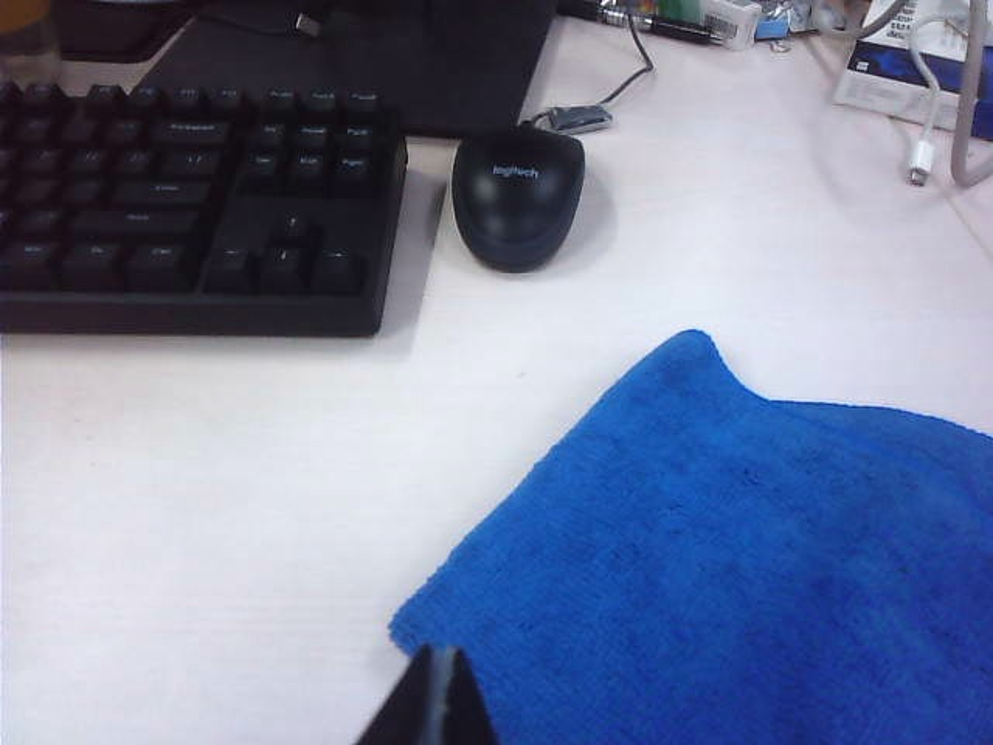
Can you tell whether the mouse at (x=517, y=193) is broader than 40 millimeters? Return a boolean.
true
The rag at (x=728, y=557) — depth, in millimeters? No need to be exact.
Looks like 199 millimeters.
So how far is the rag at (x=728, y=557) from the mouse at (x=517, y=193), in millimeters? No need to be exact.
Roughly 181 millimeters.
